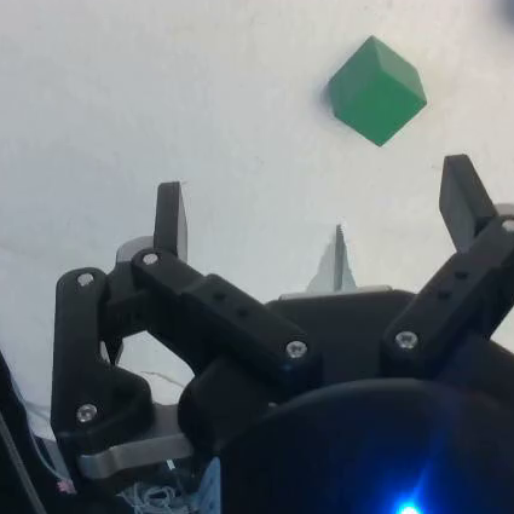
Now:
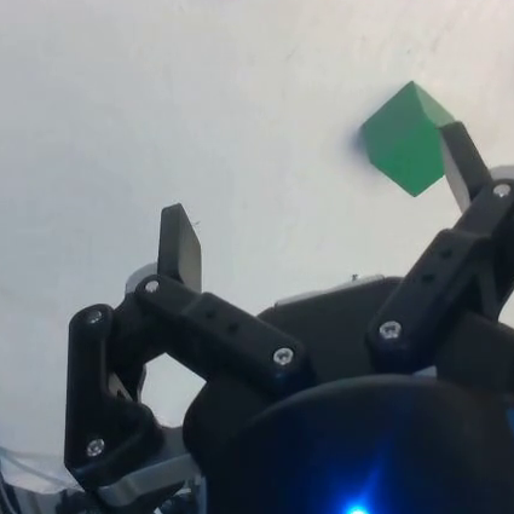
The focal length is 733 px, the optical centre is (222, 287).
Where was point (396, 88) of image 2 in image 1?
[357, 44]
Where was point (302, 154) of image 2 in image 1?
[276, 111]
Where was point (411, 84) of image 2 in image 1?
[371, 38]
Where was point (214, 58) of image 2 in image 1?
[184, 26]
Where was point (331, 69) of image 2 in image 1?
[295, 29]
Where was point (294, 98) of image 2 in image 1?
[262, 59]
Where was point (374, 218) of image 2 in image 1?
[350, 169]
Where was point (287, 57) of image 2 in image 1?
[251, 20]
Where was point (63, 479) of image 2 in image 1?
hidden
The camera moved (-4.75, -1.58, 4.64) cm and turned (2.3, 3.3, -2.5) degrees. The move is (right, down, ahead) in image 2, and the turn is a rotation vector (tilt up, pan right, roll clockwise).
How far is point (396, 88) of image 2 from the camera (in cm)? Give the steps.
Same point in image 1: (357, 44)
Lens distortion: small
Without the rotation = (357, 44) rotated by (-2.3, -3.3, 2.5) degrees = (322, 83)
Shift in x = 322 - 396 = -74 px
Pixels from centre = 322 - 222 = 100 px
Depth = (focal length * move right - pixels from centre * move ahead) / shift = (733 * (-4.75) - 100 * 4.64) / (-74) = (-3481.75 - 464) / (-74) = -3945.75 / (-74) = 53.3 cm
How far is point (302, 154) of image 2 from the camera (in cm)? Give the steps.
Same point in image 1: (276, 111)
Lens distortion: small
Without the rotation = (276, 111) rotated by (-2.3, -3.3, 2.5) degrees = (240, 144)
Shift in x = 240 - 302 = -62 px
Pixels from centre = 240 - 222 = 18 px
Depth = (focal length * move right - pixels from centre * move ahead) / shift = (733 * (-4.75) - 18 * 4.64) / (-62) = (-3481.75 - 83.52) / (-62) = -3565.27 / (-62) = 57.5 cm
